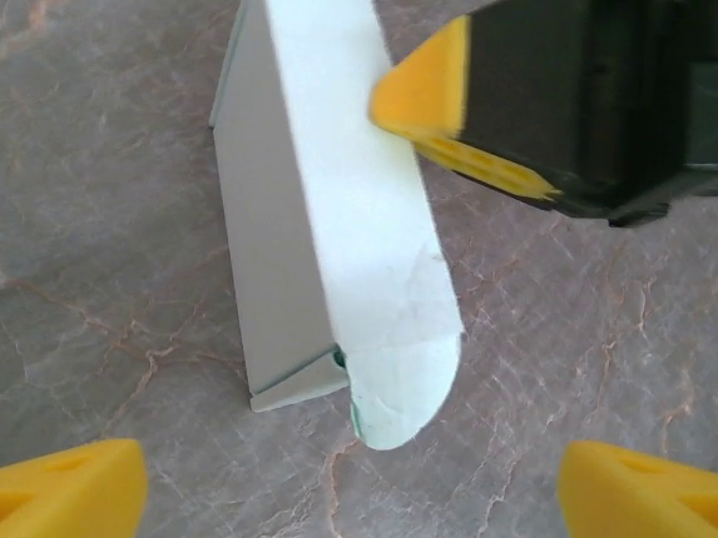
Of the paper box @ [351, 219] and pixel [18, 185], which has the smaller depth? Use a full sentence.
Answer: Between the paper box @ [351, 219] and pixel [18, 185], the one more in the foreground is the paper box @ [351, 219].
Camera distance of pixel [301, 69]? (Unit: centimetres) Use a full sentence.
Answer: In camera coordinates, pixel [301, 69] has a depth of 16.6 cm.
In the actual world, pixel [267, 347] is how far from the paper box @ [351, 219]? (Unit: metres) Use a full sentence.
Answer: The vector from pixel [267, 347] to the paper box @ [351, 219] has a length of 0.072 m.
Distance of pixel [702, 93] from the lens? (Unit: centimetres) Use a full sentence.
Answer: The distance from the camera to pixel [702, 93] is 11.1 cm.
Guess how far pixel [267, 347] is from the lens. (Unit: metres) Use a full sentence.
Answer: In camera coordinates, pixel [267, 347] has a depth of 0.194 m.
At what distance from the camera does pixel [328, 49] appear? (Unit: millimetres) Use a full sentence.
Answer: Measured from the camera, pixel [328, 49] is 172 mm away.
